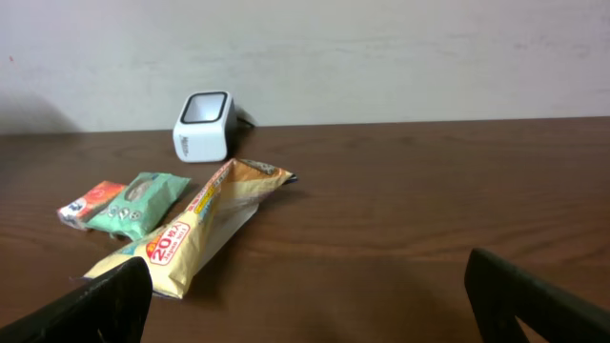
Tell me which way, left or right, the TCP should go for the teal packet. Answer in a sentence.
With the gripper as reference, the teal packet sits to the left.
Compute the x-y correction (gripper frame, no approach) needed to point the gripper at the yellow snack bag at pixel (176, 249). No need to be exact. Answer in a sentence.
To center the yellow snack bag at pixel (176, 249) on the tool axis, the gripper moves 10 cm left and 9 cm down.
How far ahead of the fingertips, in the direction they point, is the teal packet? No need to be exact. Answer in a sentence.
Depth-wise, along the approach, the teal packet lies in front of the fingers by 23 cm.
